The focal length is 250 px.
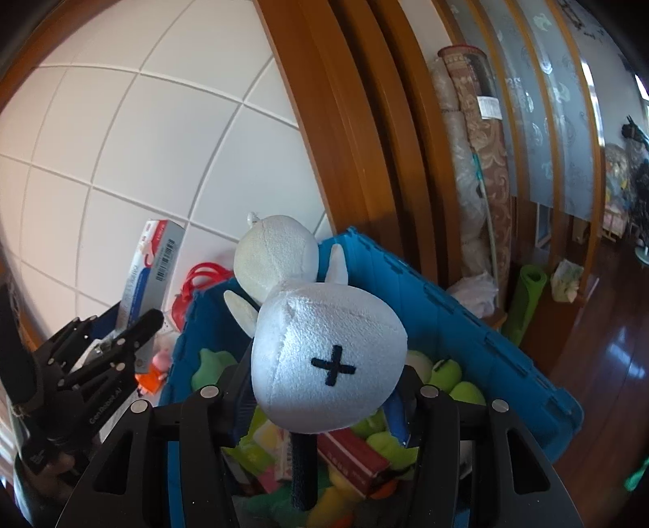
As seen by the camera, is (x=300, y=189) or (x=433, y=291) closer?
(x=433, y=291)

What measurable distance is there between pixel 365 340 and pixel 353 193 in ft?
2.366

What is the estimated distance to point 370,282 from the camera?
504 mm

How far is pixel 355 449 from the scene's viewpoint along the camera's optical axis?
0.203 meters

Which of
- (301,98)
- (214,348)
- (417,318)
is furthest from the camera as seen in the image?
(301,98)

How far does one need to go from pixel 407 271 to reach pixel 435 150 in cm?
60.4

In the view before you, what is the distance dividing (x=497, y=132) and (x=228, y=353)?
1.155 meters

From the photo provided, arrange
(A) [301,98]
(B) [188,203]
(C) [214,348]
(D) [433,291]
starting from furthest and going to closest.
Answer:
(B) [188,203] > (A) [301,98] > (C) [214,348] > (D) [433,291]

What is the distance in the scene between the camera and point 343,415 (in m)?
0.075

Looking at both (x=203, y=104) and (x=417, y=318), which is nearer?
(x=417, y=318)

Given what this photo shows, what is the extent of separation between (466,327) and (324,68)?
0.757 m

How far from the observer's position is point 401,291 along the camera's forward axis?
377 mm

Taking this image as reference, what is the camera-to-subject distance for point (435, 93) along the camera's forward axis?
652mm

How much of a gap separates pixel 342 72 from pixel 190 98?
1.563ft

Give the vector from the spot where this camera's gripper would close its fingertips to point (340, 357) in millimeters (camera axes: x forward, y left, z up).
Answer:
(-56, -5, 12)

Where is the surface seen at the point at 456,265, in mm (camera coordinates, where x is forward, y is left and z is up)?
(909, -549, 47)

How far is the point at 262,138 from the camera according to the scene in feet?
2.249

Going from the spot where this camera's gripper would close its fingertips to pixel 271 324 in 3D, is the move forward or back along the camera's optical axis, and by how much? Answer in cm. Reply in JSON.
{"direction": "back", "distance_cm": 4.9}

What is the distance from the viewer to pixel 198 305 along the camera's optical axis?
485mm

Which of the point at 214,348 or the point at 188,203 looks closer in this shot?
the point at 214,348

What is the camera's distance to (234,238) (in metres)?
0.779

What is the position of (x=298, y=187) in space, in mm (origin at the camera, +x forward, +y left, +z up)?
(779, 72, 289)

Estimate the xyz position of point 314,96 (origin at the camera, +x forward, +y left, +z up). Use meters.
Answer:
(0.588, 0.019, 0.520)

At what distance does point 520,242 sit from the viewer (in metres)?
0.963

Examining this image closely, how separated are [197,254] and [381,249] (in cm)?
61.4

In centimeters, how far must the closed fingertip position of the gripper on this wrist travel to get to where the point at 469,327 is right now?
18.3

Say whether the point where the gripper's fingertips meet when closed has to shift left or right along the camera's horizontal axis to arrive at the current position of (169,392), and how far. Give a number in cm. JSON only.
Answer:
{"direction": "left", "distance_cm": 21.0}
